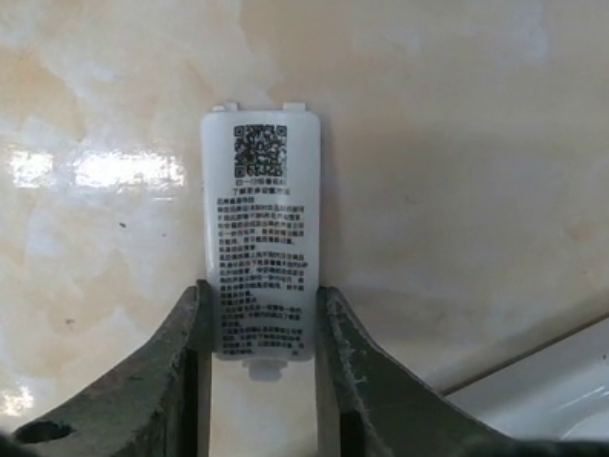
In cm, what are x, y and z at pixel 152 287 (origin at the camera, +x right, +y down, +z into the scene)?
(-3.5, 1.3, 15.1)

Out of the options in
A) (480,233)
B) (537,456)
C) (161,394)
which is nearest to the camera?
(537,456)

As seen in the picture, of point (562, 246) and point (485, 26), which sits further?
point (562, 246)

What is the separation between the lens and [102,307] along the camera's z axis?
153mm

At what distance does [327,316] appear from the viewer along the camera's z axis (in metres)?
0.126

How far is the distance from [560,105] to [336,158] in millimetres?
46

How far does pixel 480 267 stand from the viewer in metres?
0.149

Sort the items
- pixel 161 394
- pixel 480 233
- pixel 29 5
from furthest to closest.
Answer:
pixel 480 233, pixel 29 5, pixel 161 394

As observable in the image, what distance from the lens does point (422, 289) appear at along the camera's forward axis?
0.152 m

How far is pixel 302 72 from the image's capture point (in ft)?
0.426

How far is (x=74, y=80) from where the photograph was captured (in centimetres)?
13.0

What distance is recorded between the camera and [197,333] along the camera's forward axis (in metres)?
0.117

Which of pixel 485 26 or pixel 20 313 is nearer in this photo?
pixel 485 26

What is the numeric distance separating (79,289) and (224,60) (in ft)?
0.206

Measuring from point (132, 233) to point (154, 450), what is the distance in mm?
81

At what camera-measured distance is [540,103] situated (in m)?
0.133

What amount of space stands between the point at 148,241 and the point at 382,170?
53 mm

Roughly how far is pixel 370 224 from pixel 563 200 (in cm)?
4.1

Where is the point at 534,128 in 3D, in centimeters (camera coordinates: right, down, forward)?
(4.7, -2.0, 13.5)

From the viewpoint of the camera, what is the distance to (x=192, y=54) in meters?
0.128

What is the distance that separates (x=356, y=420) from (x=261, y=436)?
3.83 inches

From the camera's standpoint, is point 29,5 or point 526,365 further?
point 526,365

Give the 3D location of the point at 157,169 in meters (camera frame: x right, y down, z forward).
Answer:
(-0.031, -0.012, 0.138)
